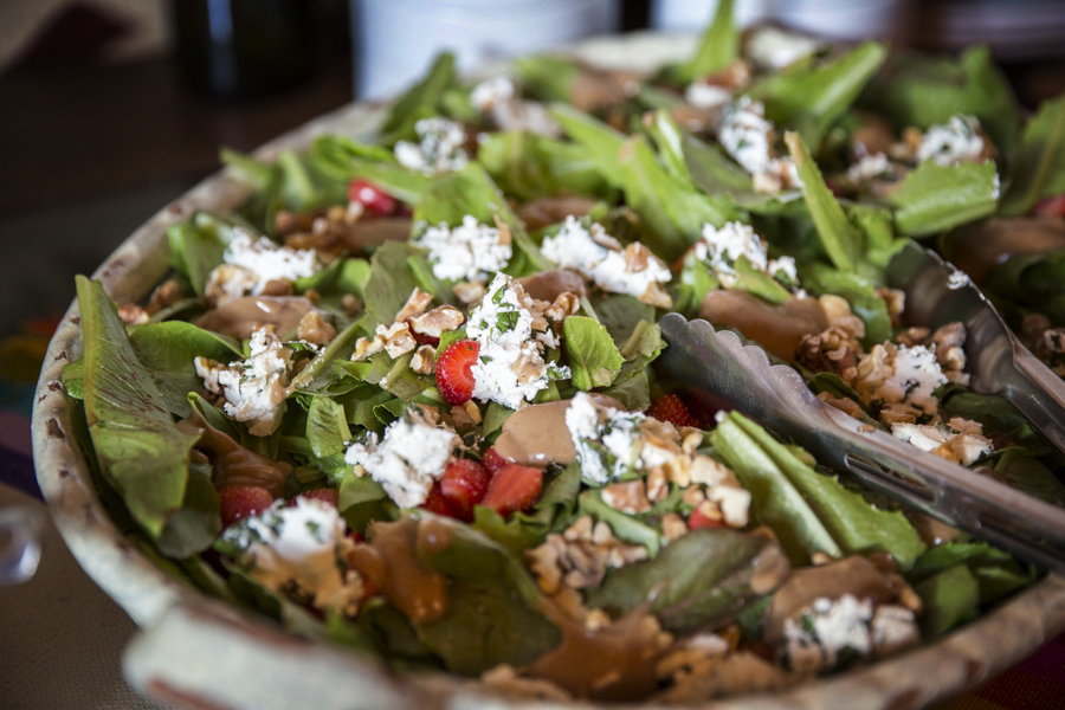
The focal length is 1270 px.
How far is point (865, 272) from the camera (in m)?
0.49
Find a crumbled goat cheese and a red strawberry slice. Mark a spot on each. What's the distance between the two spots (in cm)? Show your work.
Crumbled goat cheese: at (510, 346), depth ≈ 40.3 cm
Red strawberry slice: at (457, 372), depth ≈ 41.3 cm
Offset in the image plane ≈ 1.9 cm
Depth offset = 41.3 - 40.3 = 1.0 cm
Distance = sqrt(offset in the image plane^2 + depth offset^2) = sqrt(1.9^2 + 1.0^2) = 2.1 cm
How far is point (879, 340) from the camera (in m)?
0.47
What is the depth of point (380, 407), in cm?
41.8
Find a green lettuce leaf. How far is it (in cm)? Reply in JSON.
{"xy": [129, 418], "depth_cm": 38.9}
